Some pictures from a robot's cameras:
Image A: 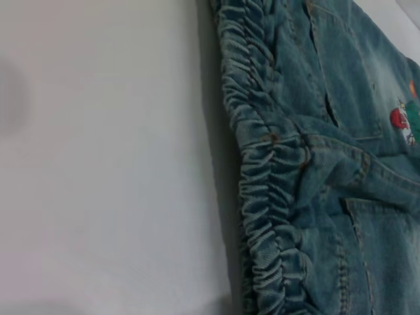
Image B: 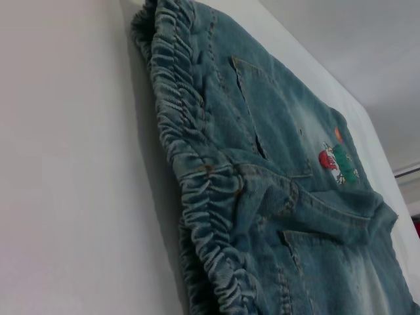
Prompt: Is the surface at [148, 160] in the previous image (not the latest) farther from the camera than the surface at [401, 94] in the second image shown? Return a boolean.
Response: False

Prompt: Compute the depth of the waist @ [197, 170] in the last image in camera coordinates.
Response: 23.5 cm.

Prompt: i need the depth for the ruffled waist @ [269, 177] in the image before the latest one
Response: 21.5 cm.

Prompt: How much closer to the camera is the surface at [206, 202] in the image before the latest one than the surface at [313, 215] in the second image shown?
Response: 11.9 cm.

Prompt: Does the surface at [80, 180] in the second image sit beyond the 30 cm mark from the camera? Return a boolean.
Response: False

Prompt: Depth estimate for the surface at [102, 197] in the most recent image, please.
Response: 21.6 cm.

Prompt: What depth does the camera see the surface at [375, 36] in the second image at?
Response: 69.0 cm.

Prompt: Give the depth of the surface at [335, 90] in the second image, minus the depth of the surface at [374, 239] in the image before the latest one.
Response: 46.4 cm.

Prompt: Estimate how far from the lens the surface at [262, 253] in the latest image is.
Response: 27.2 cm.

